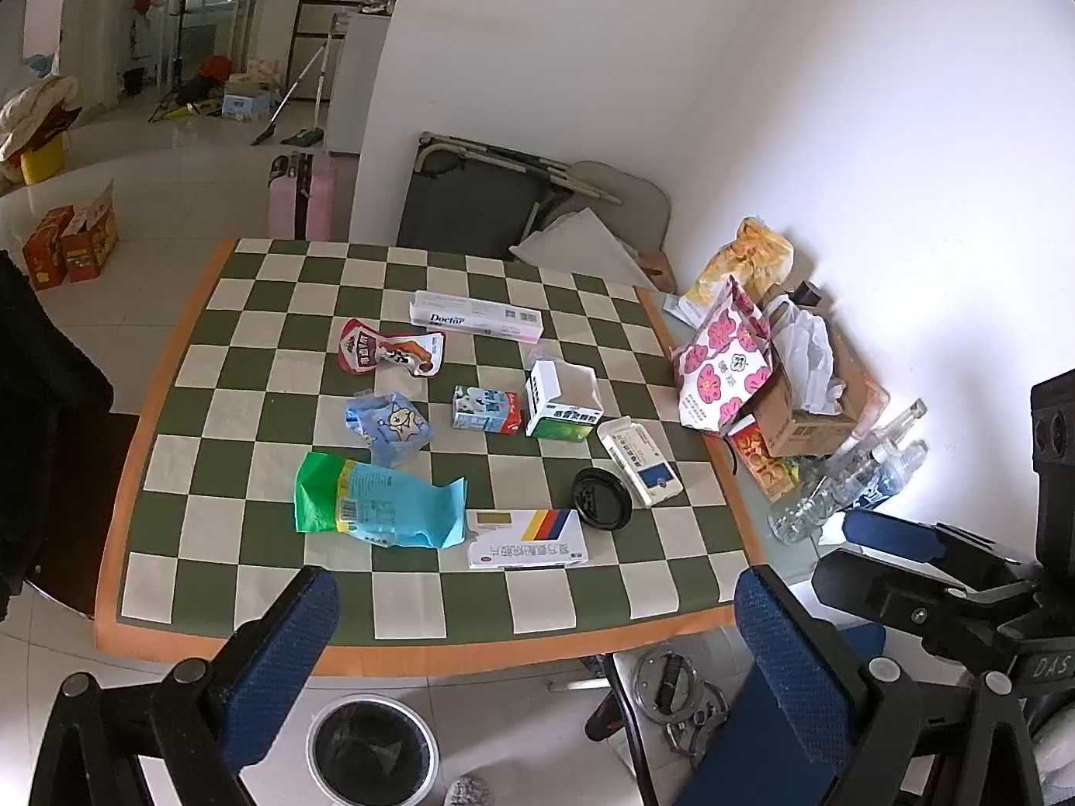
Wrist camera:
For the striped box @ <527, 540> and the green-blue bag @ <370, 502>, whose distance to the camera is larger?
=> striped box
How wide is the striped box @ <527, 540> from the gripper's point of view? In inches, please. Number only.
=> 2.8
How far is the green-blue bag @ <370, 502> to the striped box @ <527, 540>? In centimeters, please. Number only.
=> 19.2
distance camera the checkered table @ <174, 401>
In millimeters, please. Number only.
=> 493
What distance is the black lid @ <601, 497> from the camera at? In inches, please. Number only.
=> 25.0
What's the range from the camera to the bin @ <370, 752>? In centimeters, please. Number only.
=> 84.7
